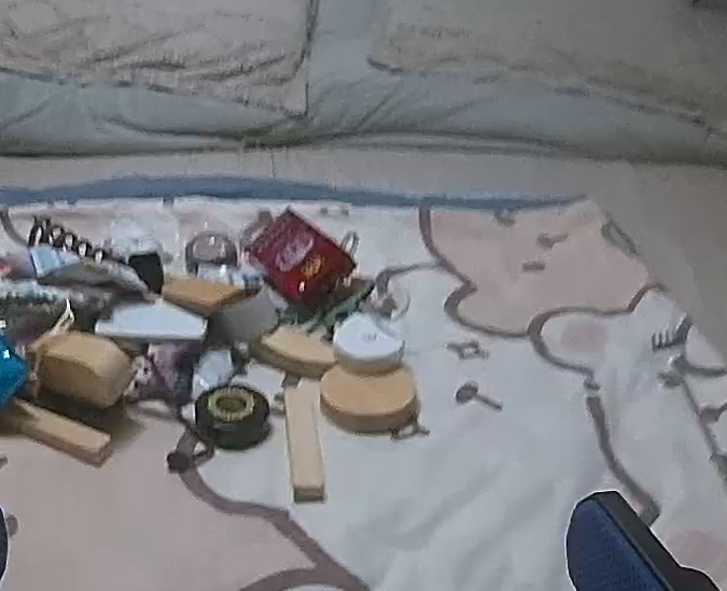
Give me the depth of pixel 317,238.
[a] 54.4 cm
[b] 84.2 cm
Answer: [a] 54.4 cm
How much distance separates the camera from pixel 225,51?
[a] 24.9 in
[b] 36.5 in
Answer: [b] 36.5 in
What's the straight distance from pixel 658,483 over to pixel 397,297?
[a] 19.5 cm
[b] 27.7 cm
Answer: [b] 27.7 cm
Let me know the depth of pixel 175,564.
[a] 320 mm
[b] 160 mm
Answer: [a] 320 mm
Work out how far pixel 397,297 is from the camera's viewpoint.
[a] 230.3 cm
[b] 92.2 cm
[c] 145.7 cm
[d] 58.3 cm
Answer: [d] 58.3 cm
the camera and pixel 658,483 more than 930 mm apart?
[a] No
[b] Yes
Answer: [a] No
